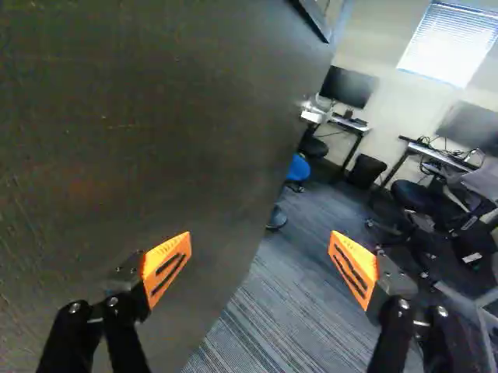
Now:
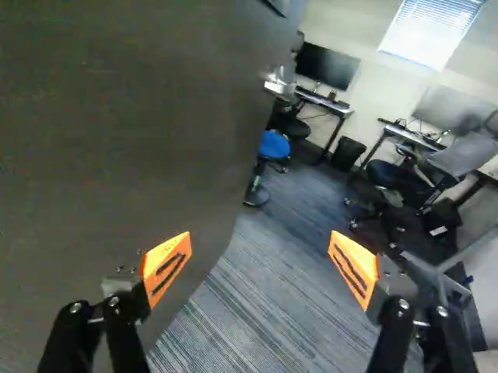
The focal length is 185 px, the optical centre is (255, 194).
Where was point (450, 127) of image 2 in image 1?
[478, 145]
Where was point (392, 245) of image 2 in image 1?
[424, 275]
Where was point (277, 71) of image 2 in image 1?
[312, 99]
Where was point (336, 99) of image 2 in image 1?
[353, 117]
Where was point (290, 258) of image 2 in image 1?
[312, 289]
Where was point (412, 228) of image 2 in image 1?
[445, 256]
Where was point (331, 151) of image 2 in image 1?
[348, 169]
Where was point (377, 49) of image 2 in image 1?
[396, 67]
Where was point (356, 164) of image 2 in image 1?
[376, 182]
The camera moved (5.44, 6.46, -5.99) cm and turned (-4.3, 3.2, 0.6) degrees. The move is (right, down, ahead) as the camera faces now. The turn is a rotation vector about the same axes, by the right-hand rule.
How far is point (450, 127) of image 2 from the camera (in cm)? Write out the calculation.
Same point in image 1: (478, 145)
Lens distortion: too large to triangulate
Depth ≈ 192.9 cm
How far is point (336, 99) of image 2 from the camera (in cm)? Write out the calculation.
Same point in image 1: (353, 117)
Lens distortion: small
Corrected for the turn = (353, 117) rotated by (4.3, -3.2, -0.6) degrees = (342, 102)
Shift in x = 342 − 336 = 6 px, too small to triangulate
Depth ≈ 258.7 cm
